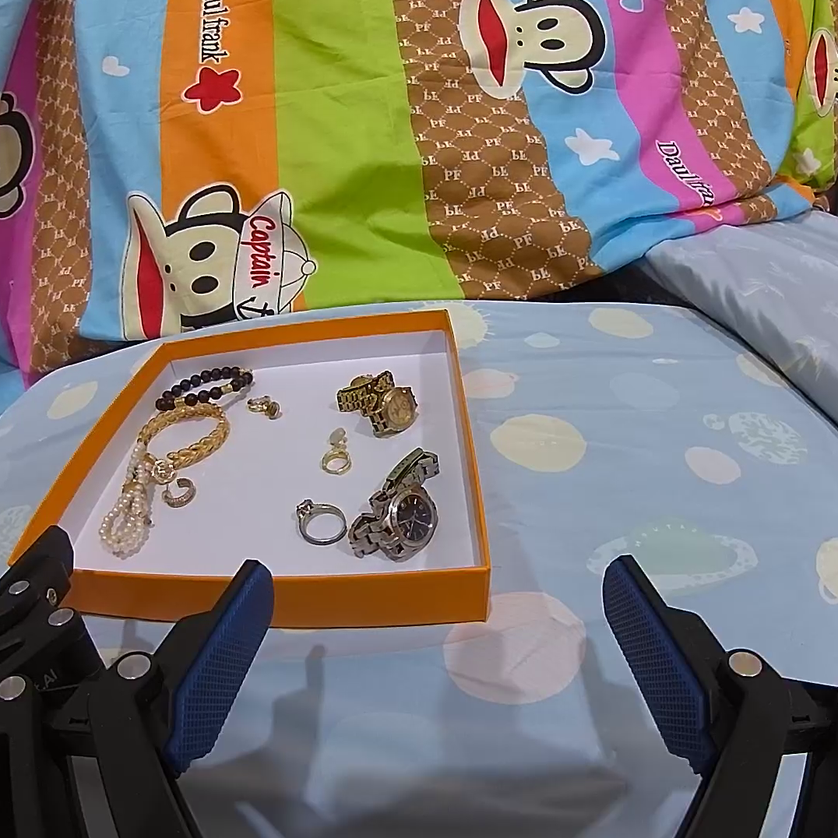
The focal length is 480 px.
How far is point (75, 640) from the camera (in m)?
0.078
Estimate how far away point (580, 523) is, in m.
0.194
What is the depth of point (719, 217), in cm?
45.1
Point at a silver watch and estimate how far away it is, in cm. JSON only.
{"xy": [403, 519], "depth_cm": 18.6}
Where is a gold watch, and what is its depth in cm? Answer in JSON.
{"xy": [389, 406], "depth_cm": 24.6}
